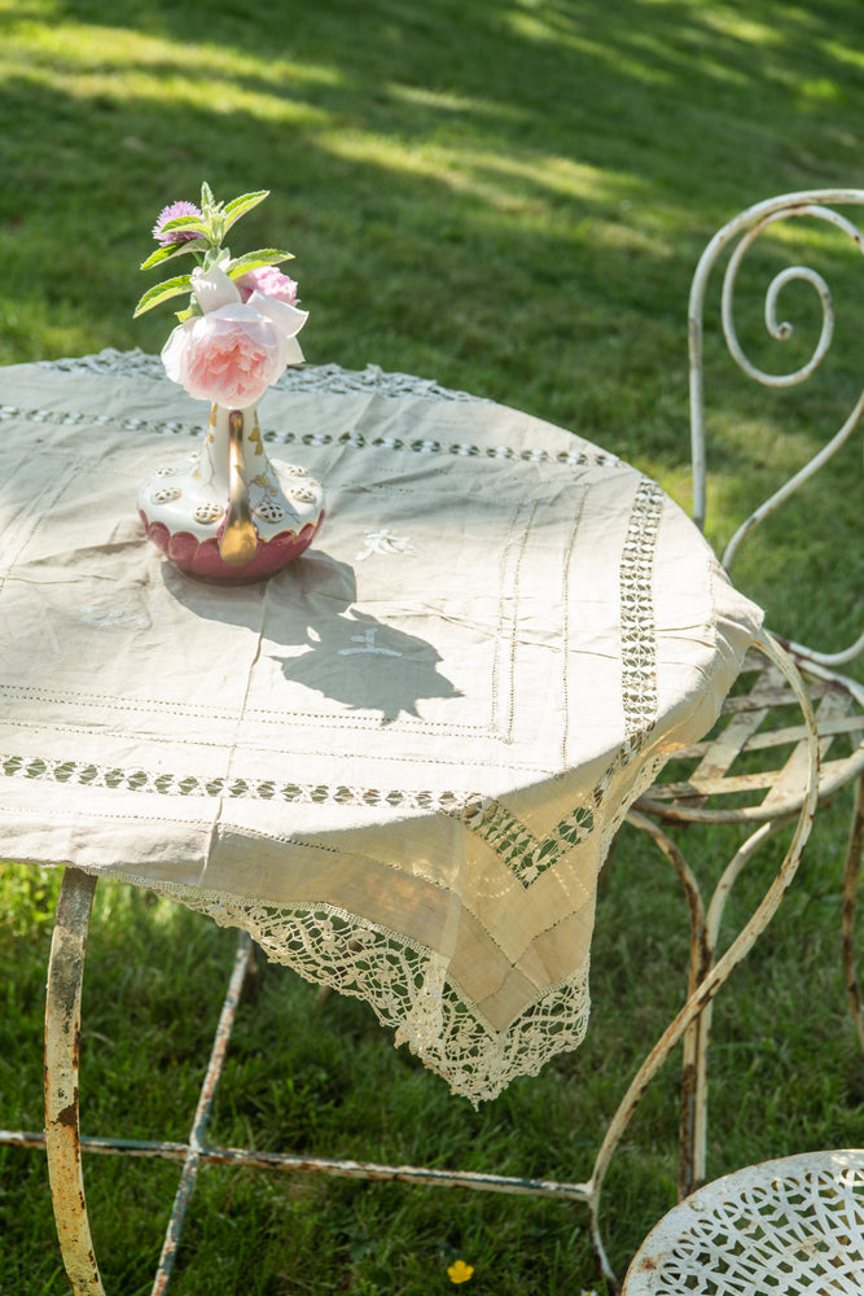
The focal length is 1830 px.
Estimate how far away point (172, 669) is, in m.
1.413
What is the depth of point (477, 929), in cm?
137.1
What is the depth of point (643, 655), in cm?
146.5
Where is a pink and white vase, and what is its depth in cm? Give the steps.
Pixel: (231, 504)
Edges: (139, 499), (323, 511)
Apparent size = √((323 - 139)² + (511 - 499)²) = 184 px
True size ≈ 15.0 cm
Depth = focal length · true size / apparent size = 1830 · 15.0 / 184 = 149.2 cm
